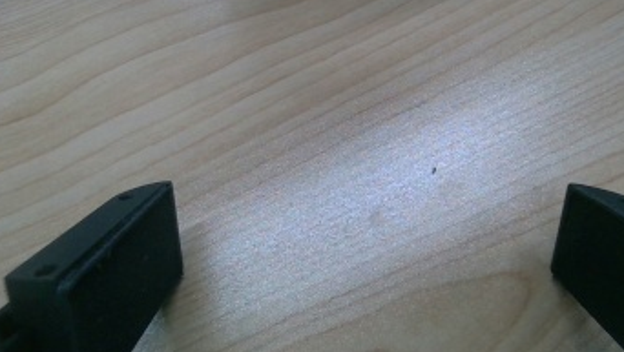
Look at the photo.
pixel [340, 53] behind pixel [212, 301] (depth) = 3.2 cm
dist pixel [429, 130] to pixel [212, 301] = 7.6 cm
camera range to pixel [93, 325] = 6.2 cm
pixel [426, 176] distance from lens = 11.0 cm
farther from camera (pixel [429, 130] vs pixel [531, 318]) = pixel [429, 130]
pixel [223, 351] camera distance = 9.3 cm
line length pixel [223, 351] to pixel [93, 325] = 3.8 cm
